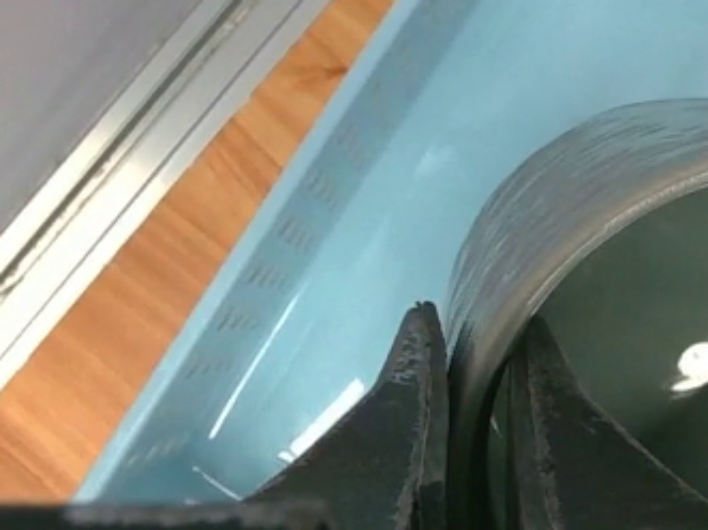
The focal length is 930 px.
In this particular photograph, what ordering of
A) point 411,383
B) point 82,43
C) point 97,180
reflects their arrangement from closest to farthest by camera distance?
point 411,383 → point 82,43 → point 97,180

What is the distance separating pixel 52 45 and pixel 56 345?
101 mm

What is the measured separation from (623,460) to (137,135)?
30.6cm

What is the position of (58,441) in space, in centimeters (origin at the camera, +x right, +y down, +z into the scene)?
(-9.8, 5.9, 33.3)

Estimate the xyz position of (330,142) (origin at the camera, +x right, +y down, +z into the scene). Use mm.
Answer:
(-6, -34, 258)

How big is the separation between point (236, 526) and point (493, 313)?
8.0 cm

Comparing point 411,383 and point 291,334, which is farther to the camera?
point 291,334

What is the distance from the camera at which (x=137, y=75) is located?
0.365 m

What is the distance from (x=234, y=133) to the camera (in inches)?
13.29

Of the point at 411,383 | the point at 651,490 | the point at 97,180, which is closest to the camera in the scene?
the point at 651,490

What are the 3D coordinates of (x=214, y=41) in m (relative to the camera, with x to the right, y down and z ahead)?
(-0.052, -0.086, 0.362)

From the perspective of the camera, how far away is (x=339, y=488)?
0.082 metres

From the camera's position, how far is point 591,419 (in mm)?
97

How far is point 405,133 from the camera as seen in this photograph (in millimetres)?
328

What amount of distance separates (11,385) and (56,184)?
0.263 ft

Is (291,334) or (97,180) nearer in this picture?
(291,334)

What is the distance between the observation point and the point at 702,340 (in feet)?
0.517

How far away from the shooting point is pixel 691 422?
160mm

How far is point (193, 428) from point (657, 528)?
259 millimetres

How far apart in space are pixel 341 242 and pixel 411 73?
6.5 centimetres

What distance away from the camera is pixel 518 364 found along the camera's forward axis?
4.64 inches

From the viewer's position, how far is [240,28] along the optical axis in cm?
36.1
